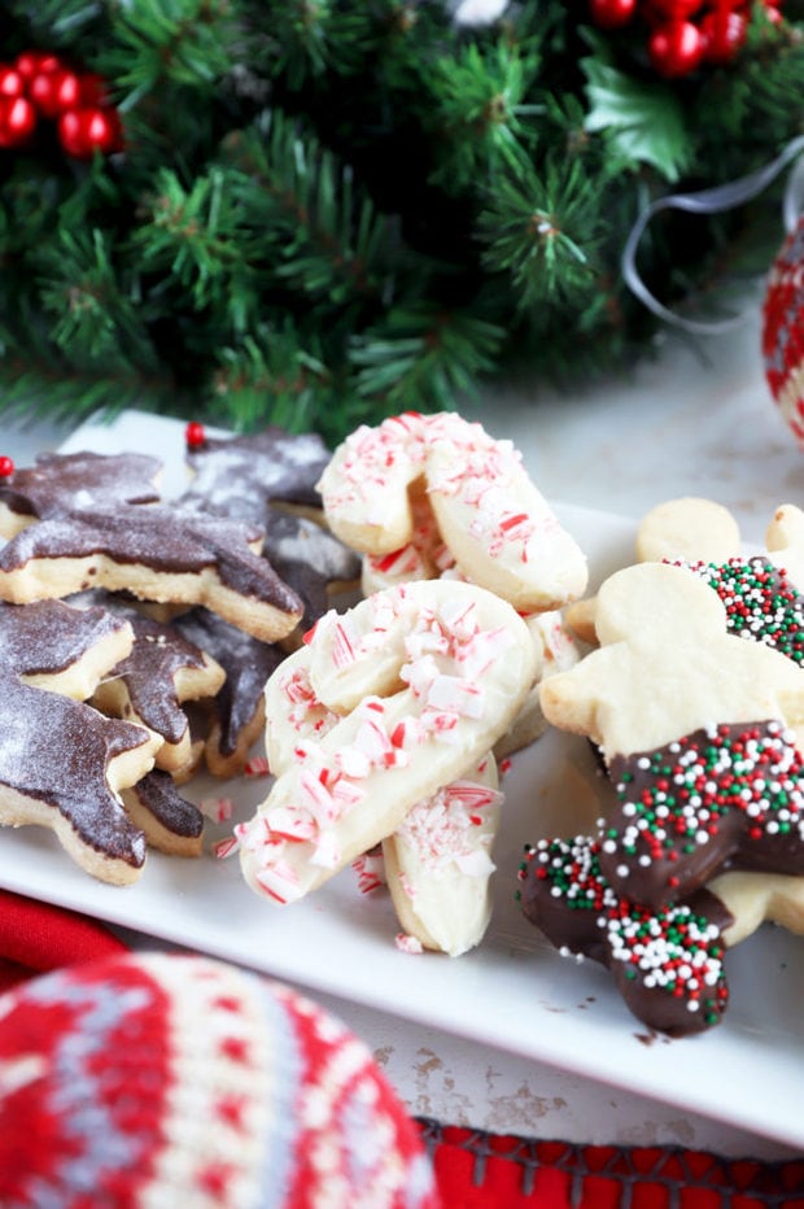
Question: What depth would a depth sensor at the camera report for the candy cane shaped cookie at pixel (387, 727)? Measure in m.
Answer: I'd estimate 0.379 m.

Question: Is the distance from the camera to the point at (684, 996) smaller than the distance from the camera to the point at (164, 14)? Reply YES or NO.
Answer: YES

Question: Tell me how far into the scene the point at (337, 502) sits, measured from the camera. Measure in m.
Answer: It's roughly 0.425 m from the lens.

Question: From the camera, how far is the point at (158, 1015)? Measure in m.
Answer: 0.295 m.

